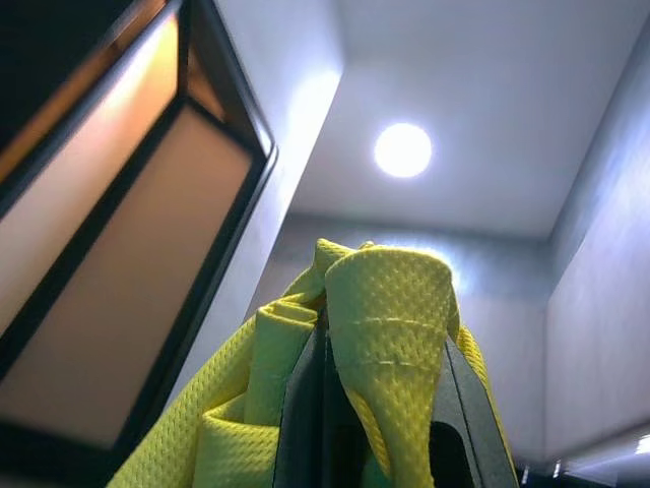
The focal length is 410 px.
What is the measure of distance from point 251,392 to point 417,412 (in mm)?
44

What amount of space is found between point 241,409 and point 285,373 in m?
0.014

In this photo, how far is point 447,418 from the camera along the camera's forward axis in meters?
0.066

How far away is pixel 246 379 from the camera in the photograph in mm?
105

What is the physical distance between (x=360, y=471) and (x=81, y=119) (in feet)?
3.430

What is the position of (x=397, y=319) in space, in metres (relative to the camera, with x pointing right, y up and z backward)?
(0.012, -0.014, -0.069)

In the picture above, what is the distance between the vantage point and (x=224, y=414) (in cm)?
9.5

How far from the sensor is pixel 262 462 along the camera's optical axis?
83 mm

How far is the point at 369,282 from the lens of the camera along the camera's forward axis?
0.072 meters

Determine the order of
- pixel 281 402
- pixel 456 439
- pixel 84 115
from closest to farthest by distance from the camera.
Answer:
1. pixel 456 439
2. pixel 281 402
3. pixel 84 115

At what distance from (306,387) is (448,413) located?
0.96 inches

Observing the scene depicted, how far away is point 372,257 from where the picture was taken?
0.075 metres

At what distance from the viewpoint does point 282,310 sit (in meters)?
0.103

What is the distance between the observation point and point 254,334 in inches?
3.91

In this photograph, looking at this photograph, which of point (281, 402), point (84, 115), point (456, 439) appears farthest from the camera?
point (84, 115)

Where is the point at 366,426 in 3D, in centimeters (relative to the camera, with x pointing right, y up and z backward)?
(0.7, -3.0, -6.6)

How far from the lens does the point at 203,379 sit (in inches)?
4.10

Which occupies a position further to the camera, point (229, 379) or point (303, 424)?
point (229, 379)

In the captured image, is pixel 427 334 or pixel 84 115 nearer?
pixel 427 334

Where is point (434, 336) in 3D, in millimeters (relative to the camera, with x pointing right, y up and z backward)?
(19, -17, -71)

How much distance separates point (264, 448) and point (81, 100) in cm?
102.6

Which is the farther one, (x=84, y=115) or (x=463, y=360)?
(x=84, y=115)

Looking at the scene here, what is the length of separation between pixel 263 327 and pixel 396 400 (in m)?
0.042
